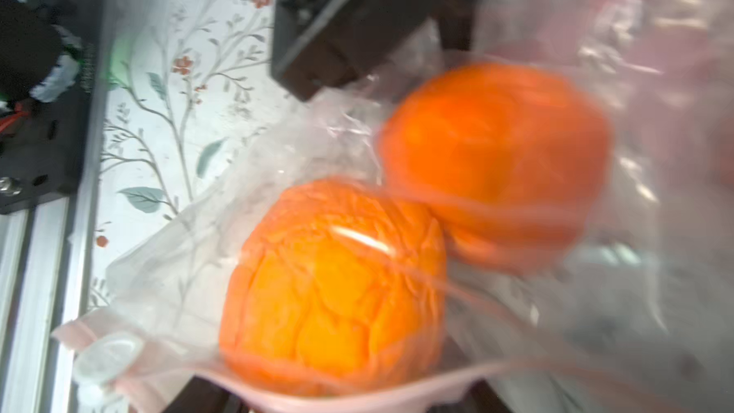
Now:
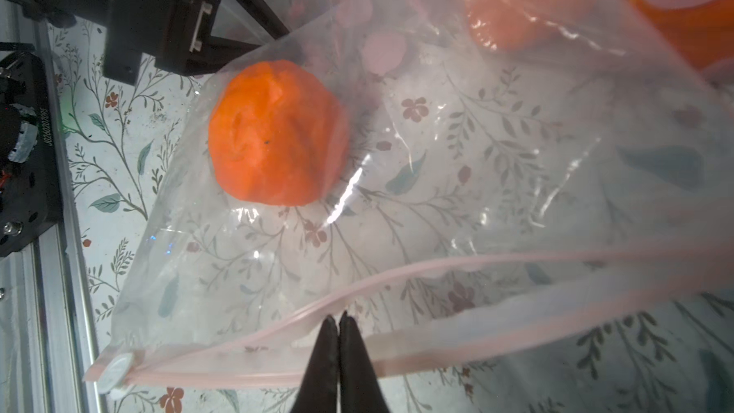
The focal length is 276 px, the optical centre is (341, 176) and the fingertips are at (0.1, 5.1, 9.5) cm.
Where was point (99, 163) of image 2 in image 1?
[146, 140]
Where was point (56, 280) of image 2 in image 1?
[45, 276]
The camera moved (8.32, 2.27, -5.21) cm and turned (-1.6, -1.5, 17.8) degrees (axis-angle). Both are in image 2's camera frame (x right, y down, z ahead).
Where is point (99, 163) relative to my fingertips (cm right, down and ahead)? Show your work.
Match in image 1: (146, 140)
Lens distortion: small
Corrected for the turn = (146, 140) rotated by (1.6, 1.5, -17.8) degrees = (154, 192)
Parallax in x = 154 − 99 = 55 px
Pixels from centre = 154 − 341 = -187 px
Depth = (focal length × move right − pixels from centre × move ahead) ÷ parallax = (276 × 8.32 − (-187) × (-5.21)) ÷ 55 = (2296.32 − 974.27) ÷ 55 = 1322.05 ÷ 55 = 24.0 cm
Right of the camera = (x − centre x) × depth ÷ focal length = (99 − 341) × 24.0 ÷ 276 = -21.0 cm
Down from the camera = (y − centre y) × depth ÷ focal length = (163 − 176) × 24.0 ÷ 276 = -1.1 cm
From the fingertips = (right, down, depth) − fingertips = (-21.0, -1.1, 24.0) − (0.1, 5.1, 9.5) = (-21.1, -6.2, 14.5) cm
Between the fingers? no
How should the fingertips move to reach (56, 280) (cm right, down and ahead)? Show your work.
Match in image 1: (45, 276)
Lens distortion: small
Corrected for the turn = (45, 276) rotated by (1.6, 1.5, -17.8) degrees = (105, 346)
Parallax in y = 346 − 280 = 66 px
Pixels from centre = 346 − 176 = 170 px
Depth = (focal length × move down − pixels from centre × move ahead) ÷ parallax = (276 × 2.27 − 170 × (-5.21)) ÷ 66 = (626.52 − (-885.7)) ÷ 66 = 1512.22 ÷ 66 = 22.9 cm
Right of the camera ≈ -23.6 cm
Down from the camera ≈ 8.1 cm
From the fingertips = (right, down, depth) − fingertips = (-23.6, 8.1, 22.9) − (0.1, 5.1, 9.5) = (-23.7, 3.0, 13.4) cm
Between the fingers? no
